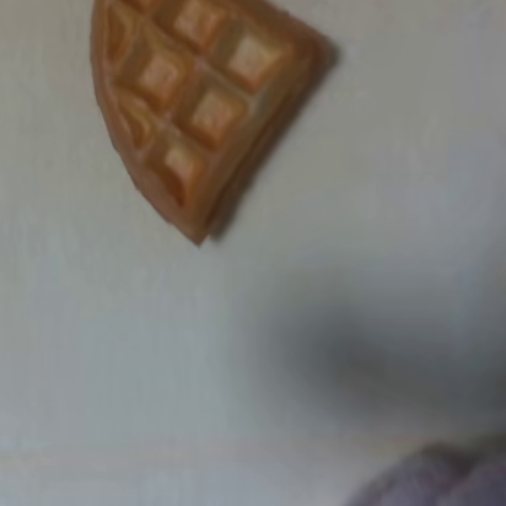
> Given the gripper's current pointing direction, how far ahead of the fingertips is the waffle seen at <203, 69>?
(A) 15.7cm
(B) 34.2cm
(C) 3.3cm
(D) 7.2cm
(A)
